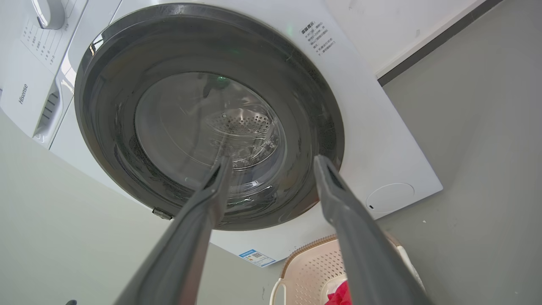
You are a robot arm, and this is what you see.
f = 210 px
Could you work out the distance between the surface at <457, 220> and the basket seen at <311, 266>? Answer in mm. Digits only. 362
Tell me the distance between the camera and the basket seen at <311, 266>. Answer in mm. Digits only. 556
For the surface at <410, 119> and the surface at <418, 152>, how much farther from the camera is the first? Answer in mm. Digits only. 298
